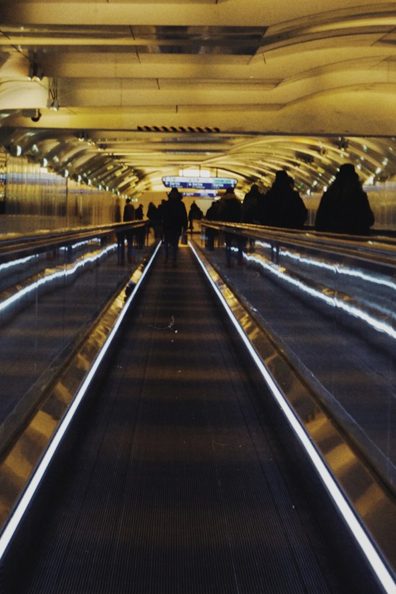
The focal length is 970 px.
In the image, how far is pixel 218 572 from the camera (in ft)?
14.0

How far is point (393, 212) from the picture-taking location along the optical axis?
41.6 m

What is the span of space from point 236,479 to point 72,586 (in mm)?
1780

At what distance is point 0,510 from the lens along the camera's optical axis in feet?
14.3

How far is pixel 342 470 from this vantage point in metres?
5.16

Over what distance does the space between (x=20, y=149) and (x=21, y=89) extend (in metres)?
7.01

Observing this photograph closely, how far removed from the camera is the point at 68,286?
9.45m

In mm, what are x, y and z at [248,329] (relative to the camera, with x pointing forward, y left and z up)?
(11379, -592, -374)

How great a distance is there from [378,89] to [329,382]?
22.9 meters

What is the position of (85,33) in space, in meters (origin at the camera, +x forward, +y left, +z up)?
(18.44, 2.14, 5.01)

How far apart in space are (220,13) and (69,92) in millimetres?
10366

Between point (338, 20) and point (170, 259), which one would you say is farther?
point (170, 259)

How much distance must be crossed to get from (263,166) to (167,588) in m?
60.9

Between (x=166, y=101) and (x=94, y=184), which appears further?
(x=94, y=184)

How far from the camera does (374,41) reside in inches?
853

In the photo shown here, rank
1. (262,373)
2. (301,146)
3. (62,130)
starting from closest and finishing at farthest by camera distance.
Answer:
(262,373) < (62,130) < (301,146)

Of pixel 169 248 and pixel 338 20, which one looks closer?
pixel 338 20

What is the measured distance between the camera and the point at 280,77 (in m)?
23.1

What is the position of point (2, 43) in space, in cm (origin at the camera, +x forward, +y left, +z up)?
(1983, 402, 521)

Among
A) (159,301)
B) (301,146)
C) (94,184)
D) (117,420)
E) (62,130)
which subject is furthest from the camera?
(94,184)

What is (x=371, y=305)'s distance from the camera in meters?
5.86

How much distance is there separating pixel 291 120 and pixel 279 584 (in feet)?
80.4

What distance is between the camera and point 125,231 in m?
20.6
